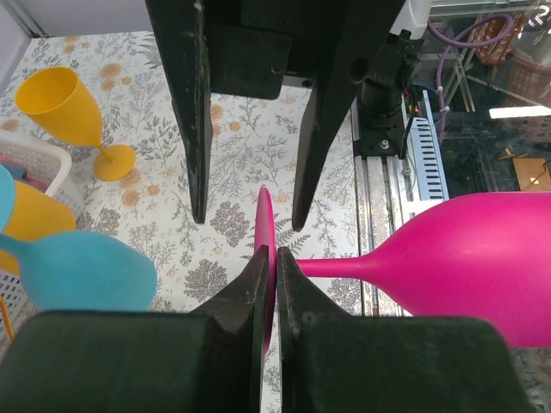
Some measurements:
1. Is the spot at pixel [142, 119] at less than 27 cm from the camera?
no
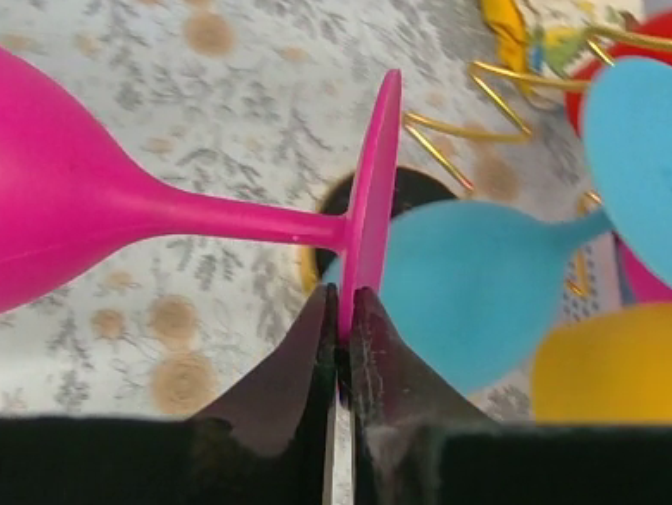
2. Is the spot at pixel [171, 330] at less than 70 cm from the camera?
yes
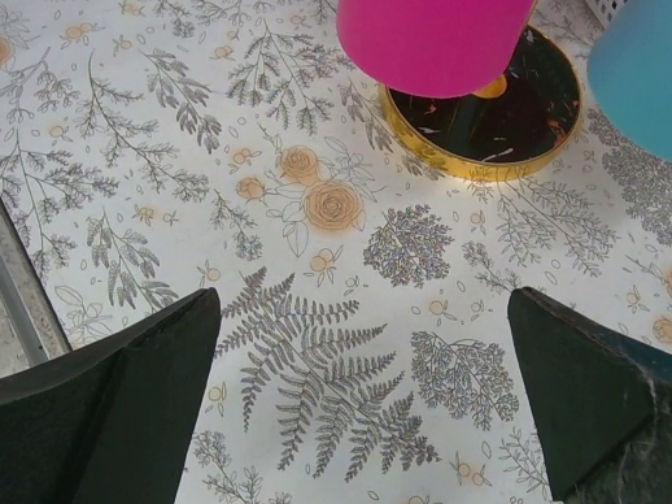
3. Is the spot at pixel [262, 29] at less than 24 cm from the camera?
no
